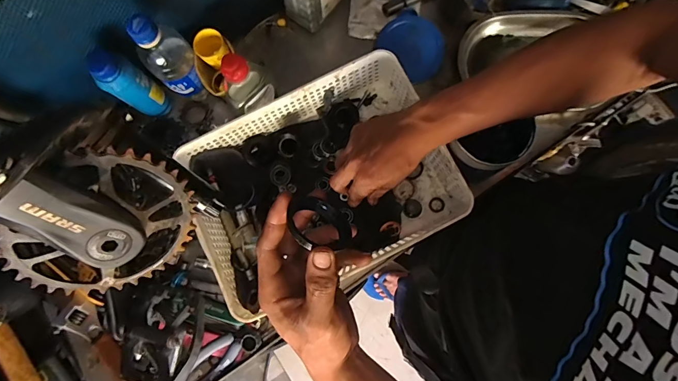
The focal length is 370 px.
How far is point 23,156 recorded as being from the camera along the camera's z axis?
141 mm

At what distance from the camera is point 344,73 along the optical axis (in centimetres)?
50.4

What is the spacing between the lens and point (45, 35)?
15.88 inches

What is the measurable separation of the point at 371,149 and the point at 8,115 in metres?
0.432

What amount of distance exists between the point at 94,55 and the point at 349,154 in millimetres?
316

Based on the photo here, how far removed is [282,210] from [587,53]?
1.035 feet

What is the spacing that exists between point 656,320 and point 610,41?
0.263 meters

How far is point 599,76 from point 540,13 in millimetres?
264

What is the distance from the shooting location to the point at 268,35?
593 mm

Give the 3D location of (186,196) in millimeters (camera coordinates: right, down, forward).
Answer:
(-130, 5, 314)

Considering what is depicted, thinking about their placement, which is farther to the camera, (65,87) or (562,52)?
(65,87)

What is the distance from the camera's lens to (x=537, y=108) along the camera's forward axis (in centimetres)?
39.3

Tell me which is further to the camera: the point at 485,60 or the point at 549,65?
the point at 485,60

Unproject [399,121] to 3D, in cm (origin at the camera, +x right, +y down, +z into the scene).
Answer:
(7.2, -8.2, 44.7)

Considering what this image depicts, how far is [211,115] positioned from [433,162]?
0.345 meters

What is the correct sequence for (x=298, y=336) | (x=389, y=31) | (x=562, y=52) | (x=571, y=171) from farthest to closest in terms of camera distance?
(x=571, y=171), (x=389, y=31), (x=562, y=52), (x=298, y=336)

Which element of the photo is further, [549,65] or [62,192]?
[549,65]

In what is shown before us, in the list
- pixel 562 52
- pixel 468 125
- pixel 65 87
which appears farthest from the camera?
pixel 65 87

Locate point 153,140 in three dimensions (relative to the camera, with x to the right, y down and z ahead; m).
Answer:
(-0.273, -0.074, 0.541)

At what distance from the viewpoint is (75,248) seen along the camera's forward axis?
0.261 metres

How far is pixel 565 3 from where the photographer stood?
0.560m

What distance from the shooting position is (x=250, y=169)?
54.6 centimetres

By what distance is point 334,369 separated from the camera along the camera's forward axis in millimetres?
313
